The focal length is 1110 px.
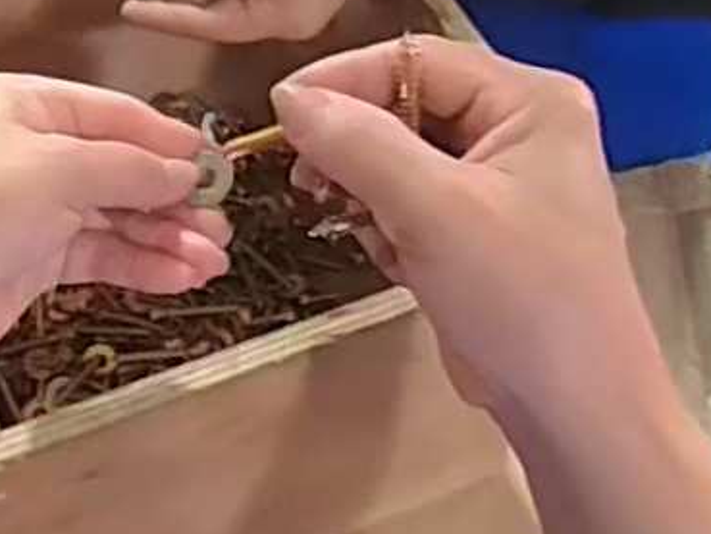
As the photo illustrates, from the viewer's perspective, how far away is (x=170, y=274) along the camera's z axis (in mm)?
341

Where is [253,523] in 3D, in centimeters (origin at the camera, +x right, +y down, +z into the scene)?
(-5.0, 12.1, 53.4)

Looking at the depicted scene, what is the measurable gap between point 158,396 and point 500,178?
0.16 metres

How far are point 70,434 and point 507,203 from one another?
18.0 centimetres

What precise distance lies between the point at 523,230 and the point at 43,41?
449 mm

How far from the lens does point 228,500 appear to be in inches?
19.39

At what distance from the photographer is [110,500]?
1.444 feet

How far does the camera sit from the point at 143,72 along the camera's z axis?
700mm

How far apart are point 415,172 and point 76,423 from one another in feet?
0.53

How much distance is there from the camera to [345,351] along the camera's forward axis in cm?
41.0

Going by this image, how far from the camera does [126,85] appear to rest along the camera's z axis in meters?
0.70

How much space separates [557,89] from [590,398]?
3.06 inches

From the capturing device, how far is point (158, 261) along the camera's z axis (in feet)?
1.12

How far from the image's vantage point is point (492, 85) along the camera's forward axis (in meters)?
0.30

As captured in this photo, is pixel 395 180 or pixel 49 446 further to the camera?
pixel 49 446

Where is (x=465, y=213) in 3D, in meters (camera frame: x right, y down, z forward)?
(0.026, -0.013, 0.279)

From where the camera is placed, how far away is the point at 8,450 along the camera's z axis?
14.48 inches

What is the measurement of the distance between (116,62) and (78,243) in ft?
1.21

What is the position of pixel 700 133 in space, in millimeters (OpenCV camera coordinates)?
(214, -86, 755)
